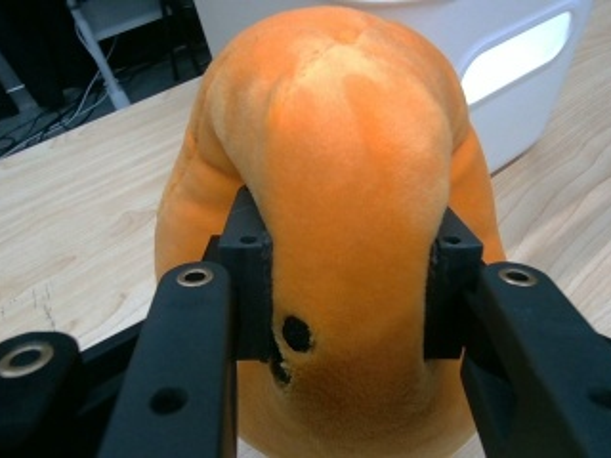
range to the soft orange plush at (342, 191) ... 8 centimetres.
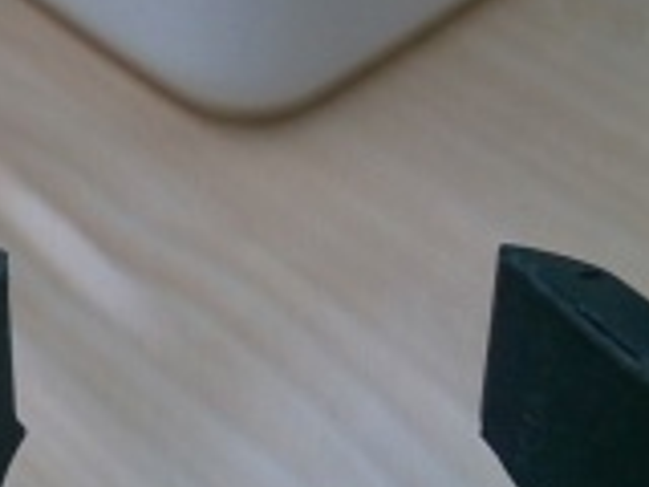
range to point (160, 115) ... 26 centimetres.
